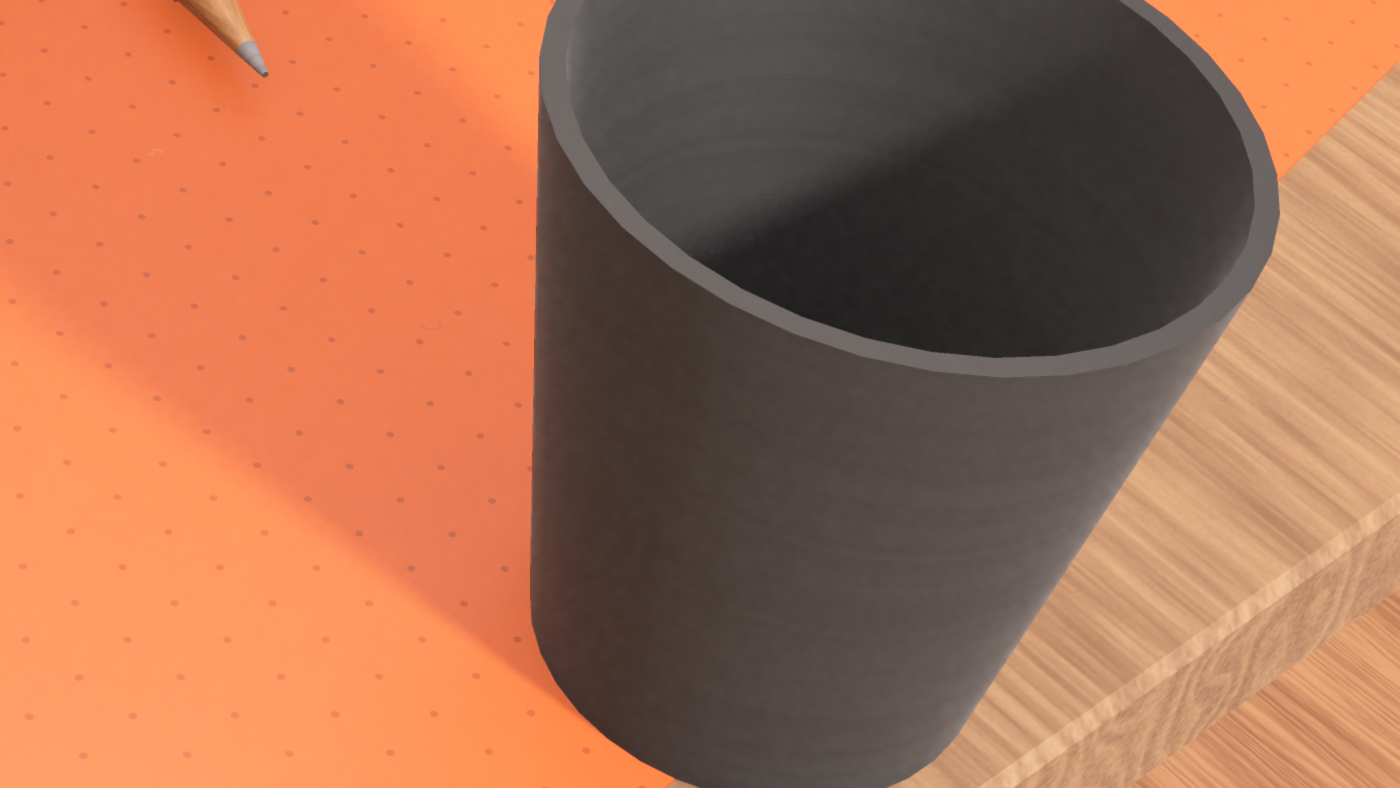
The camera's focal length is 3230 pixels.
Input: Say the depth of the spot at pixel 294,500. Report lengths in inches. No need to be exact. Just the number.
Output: 17
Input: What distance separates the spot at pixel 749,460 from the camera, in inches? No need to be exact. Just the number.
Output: 14
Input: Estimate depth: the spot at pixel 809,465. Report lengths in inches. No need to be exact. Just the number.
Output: 14
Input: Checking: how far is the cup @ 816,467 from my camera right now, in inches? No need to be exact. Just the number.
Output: 14
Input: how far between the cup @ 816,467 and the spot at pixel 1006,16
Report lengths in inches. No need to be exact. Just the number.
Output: 3
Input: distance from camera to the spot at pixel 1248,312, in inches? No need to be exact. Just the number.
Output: 20
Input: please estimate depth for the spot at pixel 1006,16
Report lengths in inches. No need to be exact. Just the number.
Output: 16
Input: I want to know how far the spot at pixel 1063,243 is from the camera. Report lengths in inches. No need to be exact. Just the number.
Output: 16
